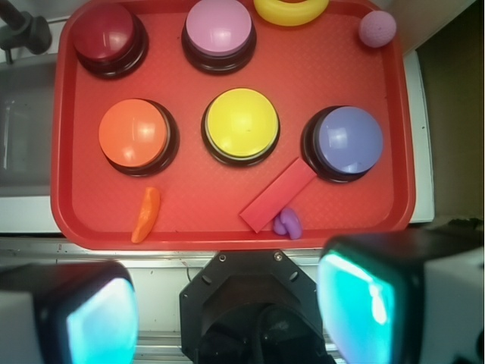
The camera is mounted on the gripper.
object width the yellow button:
80 mm
